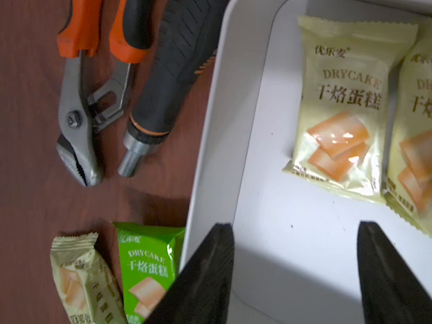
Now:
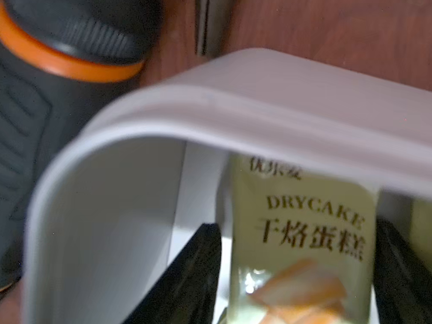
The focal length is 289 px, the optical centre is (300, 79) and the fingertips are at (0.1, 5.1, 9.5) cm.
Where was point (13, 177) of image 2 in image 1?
[187, 48]
